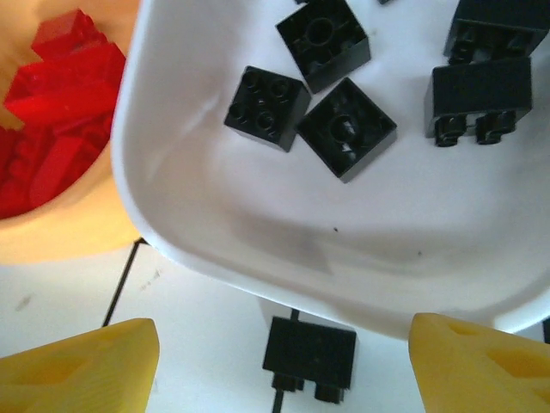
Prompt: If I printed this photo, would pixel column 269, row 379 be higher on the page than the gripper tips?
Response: no

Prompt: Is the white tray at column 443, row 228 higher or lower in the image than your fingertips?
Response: higher

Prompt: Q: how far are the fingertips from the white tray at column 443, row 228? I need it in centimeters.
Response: ~9 centimeters

